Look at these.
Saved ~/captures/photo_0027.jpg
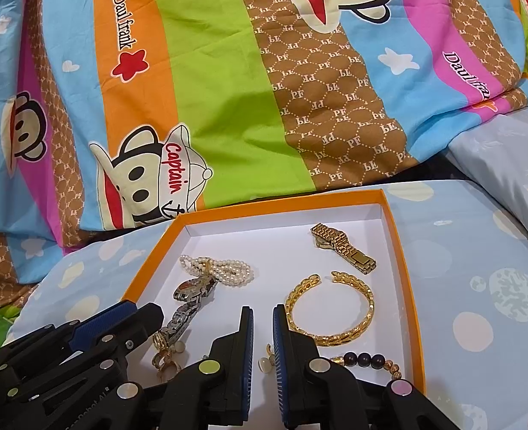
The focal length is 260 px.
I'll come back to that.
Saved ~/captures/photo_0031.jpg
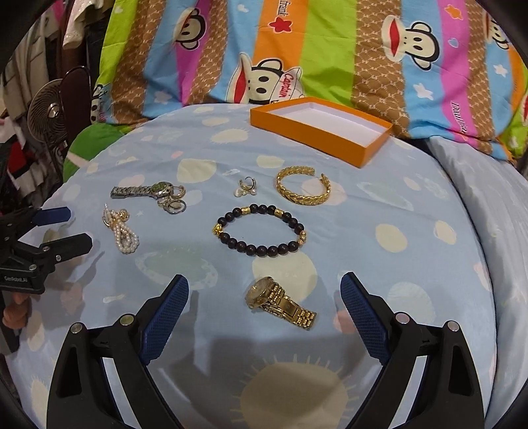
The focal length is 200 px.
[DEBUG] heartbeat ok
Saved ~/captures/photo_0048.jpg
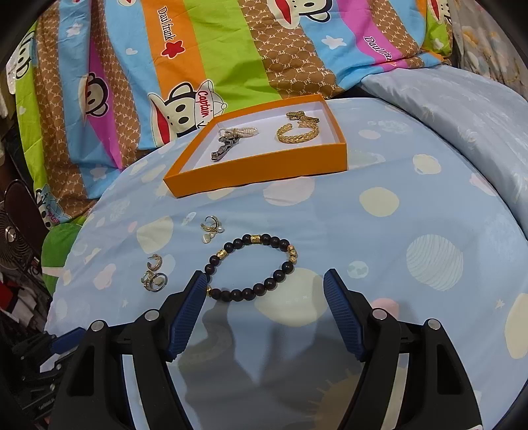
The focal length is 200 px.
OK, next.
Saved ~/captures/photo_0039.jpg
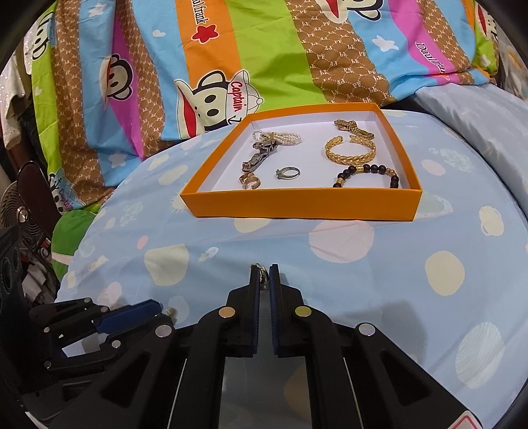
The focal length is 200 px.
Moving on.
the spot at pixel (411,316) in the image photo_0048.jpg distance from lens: 3.5 inches
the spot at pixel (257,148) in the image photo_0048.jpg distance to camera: 10.6 inches
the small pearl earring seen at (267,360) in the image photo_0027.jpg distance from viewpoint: 5.7 inches
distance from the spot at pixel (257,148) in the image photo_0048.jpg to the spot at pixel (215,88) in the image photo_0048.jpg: 11.8 inches
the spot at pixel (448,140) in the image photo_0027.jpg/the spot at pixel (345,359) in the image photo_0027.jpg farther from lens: the spot at pixel (448,140) in the image photo_0027.jpg
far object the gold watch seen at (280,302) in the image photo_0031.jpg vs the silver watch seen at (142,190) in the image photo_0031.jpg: the silver watch
